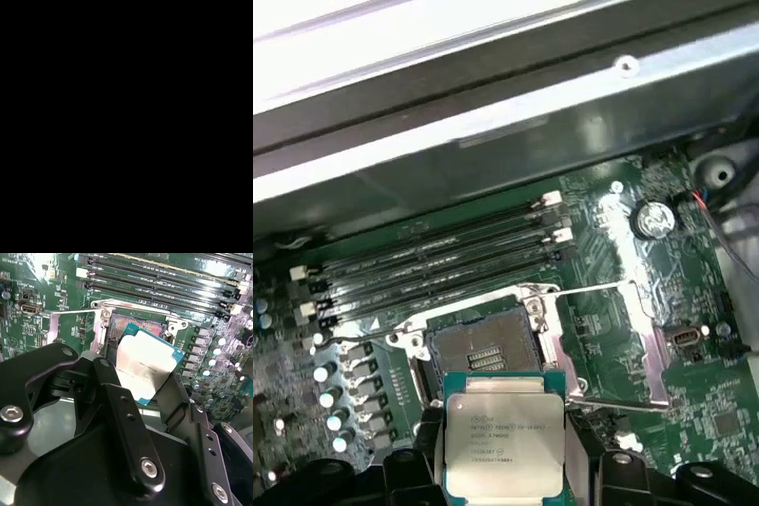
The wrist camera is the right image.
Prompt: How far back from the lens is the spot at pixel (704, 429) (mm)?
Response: 243 mm.

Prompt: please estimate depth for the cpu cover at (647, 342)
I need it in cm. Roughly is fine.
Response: 24 cm.

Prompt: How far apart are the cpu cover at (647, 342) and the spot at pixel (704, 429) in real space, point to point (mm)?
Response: 59 mm.

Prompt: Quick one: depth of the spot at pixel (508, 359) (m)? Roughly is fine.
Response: 0.24 m.

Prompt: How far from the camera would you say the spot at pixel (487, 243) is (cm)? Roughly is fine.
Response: 24 cm.

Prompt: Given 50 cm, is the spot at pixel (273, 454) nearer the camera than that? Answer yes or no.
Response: Yes.

